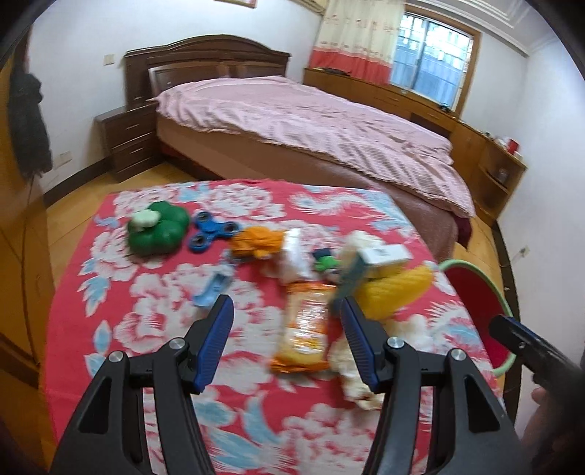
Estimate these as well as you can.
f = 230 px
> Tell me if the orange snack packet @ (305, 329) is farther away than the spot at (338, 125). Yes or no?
No
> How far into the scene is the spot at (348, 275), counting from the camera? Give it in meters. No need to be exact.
0.19 m
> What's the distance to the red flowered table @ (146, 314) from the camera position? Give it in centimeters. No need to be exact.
19 cm
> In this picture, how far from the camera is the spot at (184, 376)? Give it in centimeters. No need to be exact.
6 cm
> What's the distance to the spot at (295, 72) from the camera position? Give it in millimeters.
2589 mm
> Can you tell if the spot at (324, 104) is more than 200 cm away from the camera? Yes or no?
No
